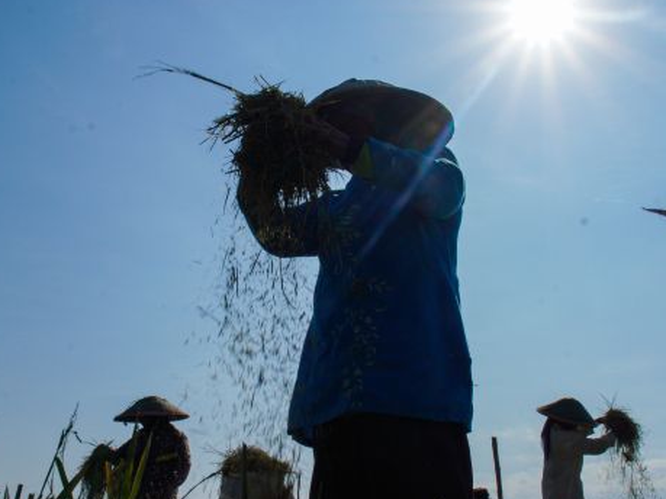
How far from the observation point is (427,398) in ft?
7.52

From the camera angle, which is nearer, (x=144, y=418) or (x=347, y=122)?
(x=347, y=122)

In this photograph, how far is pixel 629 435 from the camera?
8.55m

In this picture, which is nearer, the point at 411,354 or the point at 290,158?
the point at 411,354

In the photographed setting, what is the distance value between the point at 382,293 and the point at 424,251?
0.75 ft

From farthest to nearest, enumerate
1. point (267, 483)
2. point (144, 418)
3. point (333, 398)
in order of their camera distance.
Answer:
1. point (144, 418)
2. point (333, 398)
3. point (267, 483)

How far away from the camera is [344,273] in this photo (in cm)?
257

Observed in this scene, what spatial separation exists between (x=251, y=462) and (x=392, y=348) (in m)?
4.33

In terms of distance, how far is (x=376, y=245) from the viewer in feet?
8.48

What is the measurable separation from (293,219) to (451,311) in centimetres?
70

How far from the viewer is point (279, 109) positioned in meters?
2.80

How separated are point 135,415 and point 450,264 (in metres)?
4.79

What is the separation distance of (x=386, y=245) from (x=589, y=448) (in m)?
5.60

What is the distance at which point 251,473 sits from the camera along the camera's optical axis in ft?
19.8

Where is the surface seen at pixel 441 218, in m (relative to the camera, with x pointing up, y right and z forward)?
(0.11, 0.37, 2.58)

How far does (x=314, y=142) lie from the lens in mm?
2757

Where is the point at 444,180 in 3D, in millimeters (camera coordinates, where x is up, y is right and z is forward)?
(234, 378, 2555)

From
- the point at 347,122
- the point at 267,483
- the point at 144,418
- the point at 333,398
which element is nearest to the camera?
the point at 267,483

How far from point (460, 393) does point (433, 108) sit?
1.18 m

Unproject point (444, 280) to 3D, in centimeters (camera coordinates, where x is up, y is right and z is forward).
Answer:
(-11, 38, 255)

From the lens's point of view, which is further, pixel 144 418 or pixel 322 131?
pixel 144 418

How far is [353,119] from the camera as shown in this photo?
112 inches

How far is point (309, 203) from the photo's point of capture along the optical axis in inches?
110
